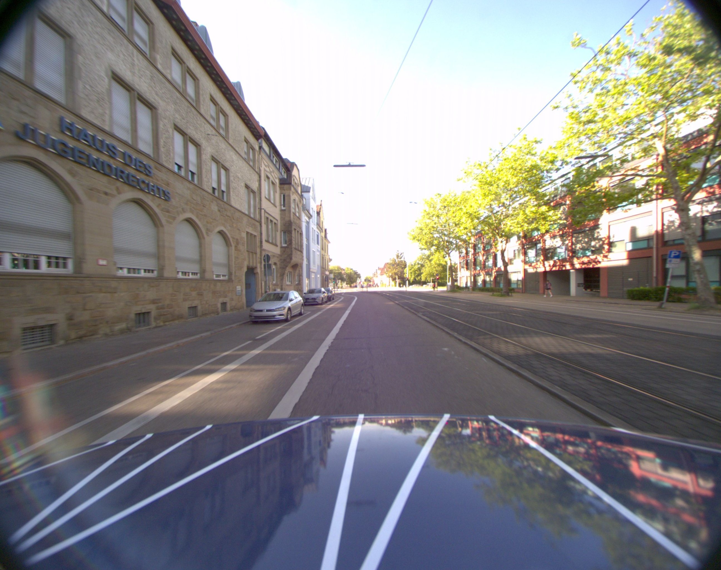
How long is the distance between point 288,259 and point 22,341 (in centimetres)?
1874

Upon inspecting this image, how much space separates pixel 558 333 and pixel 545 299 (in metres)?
18.2

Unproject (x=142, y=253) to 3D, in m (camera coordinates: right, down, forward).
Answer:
(-8.28, -1.28, 9.56)

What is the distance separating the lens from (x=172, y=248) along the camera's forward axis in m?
10.7

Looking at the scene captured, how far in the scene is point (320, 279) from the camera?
146ft

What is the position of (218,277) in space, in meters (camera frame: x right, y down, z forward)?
(-7.89, -0.59, 13.91)

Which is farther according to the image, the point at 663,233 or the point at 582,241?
the point at 582,241

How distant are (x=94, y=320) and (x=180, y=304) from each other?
3542mm

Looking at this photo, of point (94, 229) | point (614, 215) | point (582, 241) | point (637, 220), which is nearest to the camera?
point (94, 229)

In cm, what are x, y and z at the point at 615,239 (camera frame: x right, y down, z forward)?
(2085, -395, 2085)

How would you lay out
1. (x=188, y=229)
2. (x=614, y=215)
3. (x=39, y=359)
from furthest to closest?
(x=614, y=215)
(x=188, y=229)
(x=39, y=359)

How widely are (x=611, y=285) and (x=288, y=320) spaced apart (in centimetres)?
2617

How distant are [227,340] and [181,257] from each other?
5852mm

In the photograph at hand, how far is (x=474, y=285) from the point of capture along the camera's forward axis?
47736 millimetres

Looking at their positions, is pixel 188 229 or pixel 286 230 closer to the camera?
pixel 188 229

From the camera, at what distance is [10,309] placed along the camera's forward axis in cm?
578

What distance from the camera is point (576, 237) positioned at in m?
24.7

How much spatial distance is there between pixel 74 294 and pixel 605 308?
76.5 ft

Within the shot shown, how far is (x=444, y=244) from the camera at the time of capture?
45.3 m

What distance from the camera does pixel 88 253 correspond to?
7.44 metres

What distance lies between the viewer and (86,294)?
735 cm

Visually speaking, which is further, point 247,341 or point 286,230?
point 286,230

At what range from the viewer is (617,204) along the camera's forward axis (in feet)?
47.7
